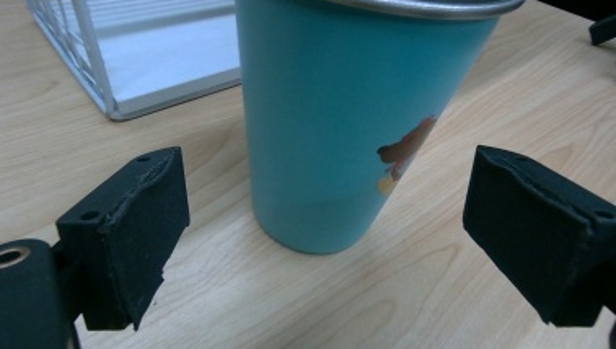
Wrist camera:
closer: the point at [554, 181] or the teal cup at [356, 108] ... The point at [554, 181].
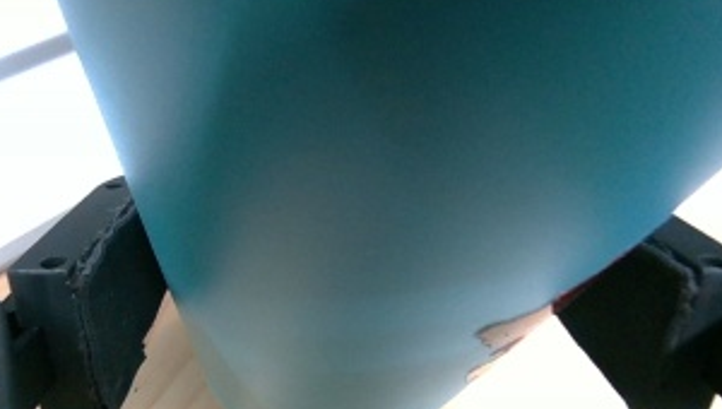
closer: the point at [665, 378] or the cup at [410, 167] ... The cup at [410, 167].
